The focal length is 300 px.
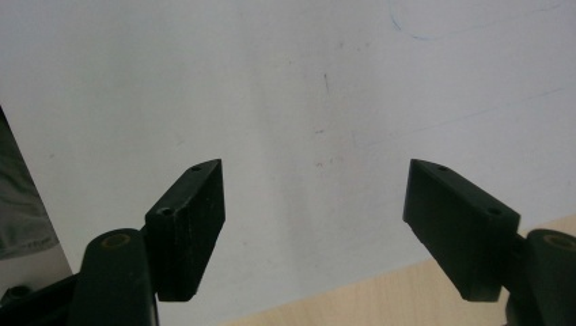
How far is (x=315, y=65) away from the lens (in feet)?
0.767

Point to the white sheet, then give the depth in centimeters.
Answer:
(285, 95), 23.4 centimeters

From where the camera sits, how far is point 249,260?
253 millimetres

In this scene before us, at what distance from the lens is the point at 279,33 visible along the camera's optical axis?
226mm

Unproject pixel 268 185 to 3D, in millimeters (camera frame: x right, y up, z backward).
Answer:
(-16, -19, -244)

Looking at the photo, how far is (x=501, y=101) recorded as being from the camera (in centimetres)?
26.0

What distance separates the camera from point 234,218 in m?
0.245

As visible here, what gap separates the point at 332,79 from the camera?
0.237m

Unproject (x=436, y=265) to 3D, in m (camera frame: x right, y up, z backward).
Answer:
(0.143, -0.098, -0.281)

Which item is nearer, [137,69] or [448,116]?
[137,69]

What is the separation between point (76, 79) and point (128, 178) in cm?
8.0

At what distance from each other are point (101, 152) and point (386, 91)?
0.231 metres

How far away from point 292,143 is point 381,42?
0.108 m

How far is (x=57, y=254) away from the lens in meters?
0.527

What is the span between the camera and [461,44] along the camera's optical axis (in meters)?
0.247

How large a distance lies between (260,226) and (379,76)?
0.159m

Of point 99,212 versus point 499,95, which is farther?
point 499,95
